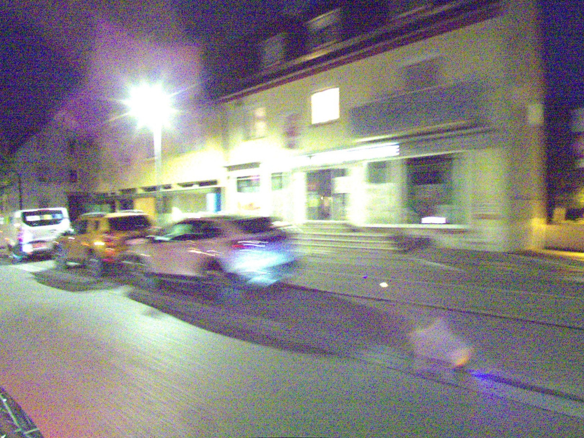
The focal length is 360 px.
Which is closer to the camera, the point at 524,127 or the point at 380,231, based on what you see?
the point at 380,231

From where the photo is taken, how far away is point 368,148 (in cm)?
1288

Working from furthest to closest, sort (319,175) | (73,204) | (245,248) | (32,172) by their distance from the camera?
1. (73,204)
2. (32,172)
3. (319,175)
4. (245,248)

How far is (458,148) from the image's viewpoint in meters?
11.0

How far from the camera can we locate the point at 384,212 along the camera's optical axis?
1269 cm

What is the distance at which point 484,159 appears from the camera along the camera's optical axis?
1078 cm

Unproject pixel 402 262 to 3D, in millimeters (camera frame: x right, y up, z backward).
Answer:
(2756, -1069, -9119)

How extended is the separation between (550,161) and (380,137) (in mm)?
12476

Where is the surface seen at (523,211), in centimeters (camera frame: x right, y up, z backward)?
(842, 27, -1328)

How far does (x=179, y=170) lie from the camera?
21.1 m

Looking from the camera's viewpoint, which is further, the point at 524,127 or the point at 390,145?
the point at 524,127

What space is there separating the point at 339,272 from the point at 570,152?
61.9 feet

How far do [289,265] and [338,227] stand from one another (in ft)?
23.7

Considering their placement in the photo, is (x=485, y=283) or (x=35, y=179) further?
(x=35, y=179)

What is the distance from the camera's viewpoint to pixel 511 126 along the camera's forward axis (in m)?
11.7

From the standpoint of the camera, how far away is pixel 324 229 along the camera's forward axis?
1383 cm

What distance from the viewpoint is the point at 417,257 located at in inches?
379

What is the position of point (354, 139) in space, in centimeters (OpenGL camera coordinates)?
(232, 286, -1358)

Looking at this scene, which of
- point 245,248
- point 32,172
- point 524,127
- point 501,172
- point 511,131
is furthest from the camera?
point 32,172

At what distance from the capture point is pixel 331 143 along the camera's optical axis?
14233 mm

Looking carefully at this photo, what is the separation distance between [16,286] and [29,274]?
238 cm

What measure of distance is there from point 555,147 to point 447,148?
511 inches

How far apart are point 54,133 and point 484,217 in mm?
38335
